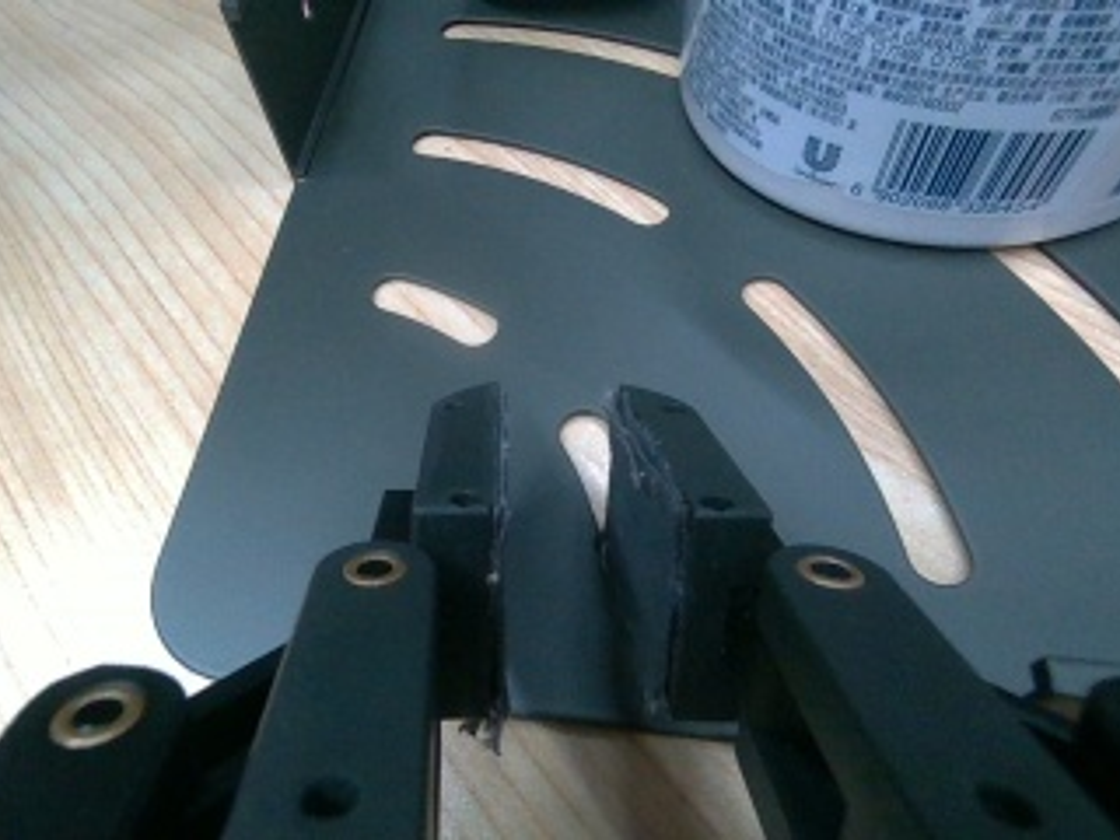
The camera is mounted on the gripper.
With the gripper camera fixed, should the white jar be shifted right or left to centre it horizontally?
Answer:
Left.
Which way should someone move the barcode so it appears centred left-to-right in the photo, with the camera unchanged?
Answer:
Left.
